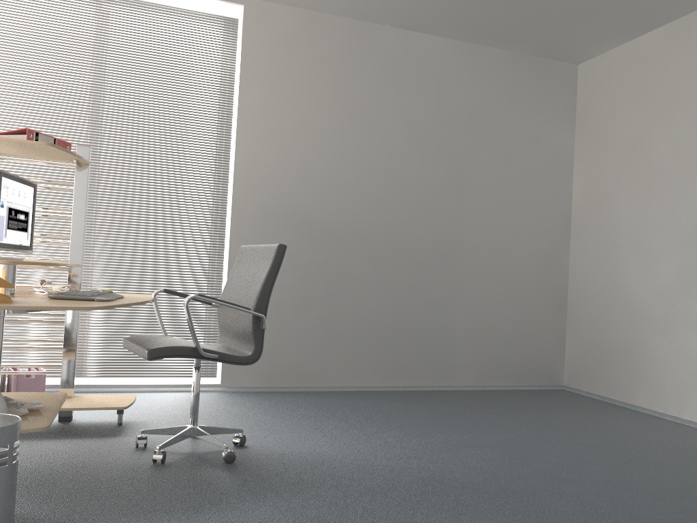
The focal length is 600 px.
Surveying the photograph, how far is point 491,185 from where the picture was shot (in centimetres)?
529

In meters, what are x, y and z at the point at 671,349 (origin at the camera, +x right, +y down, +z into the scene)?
(2.37, 0.64, 4.43)

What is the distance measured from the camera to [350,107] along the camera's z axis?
4867mm

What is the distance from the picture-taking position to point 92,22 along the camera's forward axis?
431cm

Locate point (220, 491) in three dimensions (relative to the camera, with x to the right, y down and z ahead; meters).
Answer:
(-0.52, 0.94, 2.46)

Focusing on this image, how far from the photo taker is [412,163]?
5.04m

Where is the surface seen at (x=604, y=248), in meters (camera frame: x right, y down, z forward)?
(2.18, -0.11, 5.14)

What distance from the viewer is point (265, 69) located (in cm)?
465

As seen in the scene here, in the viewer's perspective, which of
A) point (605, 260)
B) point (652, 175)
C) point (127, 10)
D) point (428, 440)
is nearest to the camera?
point (428, 440)

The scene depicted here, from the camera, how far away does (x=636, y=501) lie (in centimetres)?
261

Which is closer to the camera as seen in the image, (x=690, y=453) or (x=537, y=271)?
(x=690, y=453)

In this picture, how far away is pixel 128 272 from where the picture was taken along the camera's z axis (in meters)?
4.38

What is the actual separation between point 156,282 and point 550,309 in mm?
3427

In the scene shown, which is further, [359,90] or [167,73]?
[359,90]

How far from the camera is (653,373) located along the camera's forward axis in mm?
4579

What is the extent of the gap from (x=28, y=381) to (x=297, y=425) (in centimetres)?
175

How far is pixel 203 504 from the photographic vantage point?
91.0 inches

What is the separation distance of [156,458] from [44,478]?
1.50ft

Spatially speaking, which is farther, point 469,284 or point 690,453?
point 469,284

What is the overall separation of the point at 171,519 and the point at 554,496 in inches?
63.0

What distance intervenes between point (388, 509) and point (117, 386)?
263cm

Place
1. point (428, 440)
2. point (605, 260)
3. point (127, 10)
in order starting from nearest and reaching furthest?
1. point (428, 440)
2. point (127, 10)
3. point (605, 260)

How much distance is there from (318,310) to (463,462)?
201cm
